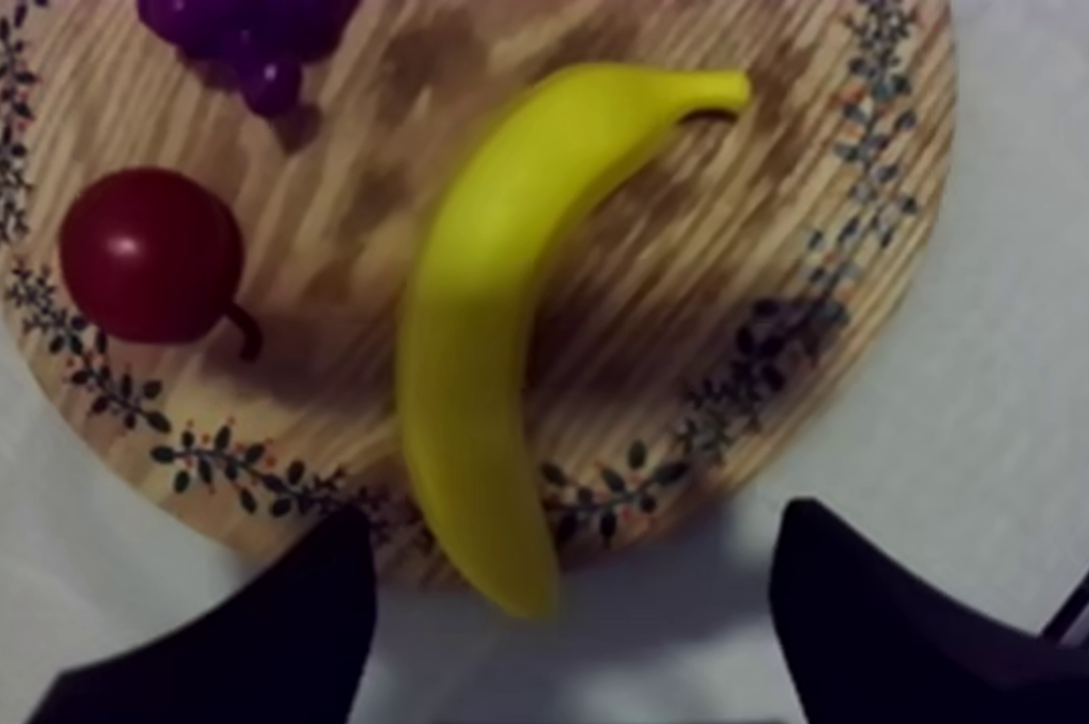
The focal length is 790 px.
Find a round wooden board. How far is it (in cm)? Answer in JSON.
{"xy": [776, 243], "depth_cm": 21.5}
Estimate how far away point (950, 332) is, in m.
0.223
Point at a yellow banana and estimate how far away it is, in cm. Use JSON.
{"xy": [468, 344], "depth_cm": 18.4}
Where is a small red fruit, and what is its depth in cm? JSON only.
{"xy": [148, 253], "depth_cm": 18.3}
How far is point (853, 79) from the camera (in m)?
0.207
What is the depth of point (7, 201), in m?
0.213
